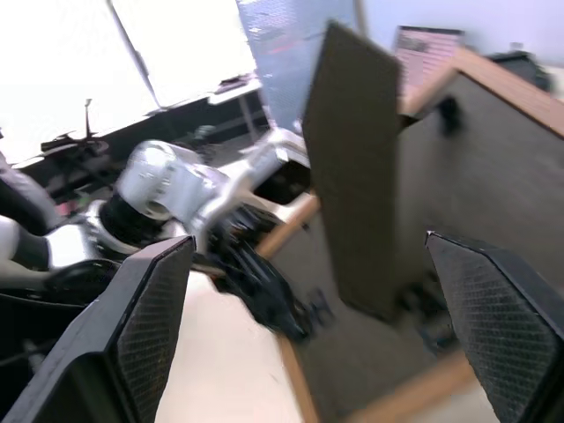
Check: the spot at pixel column 434, row 242 nearer than 0.06 m to camera? Write 1 for yes and 0 for no.

0

What's the depth of the spot at pixel column 276, row 274 in this frame?

About 0.213 m.

The spot at pixel column 75, row 326 is how far from the camera?

About 0.062 m.

How far does the spot at pixel column 395, row 306 lie from the point of view of this shot?

About 0.170 m.

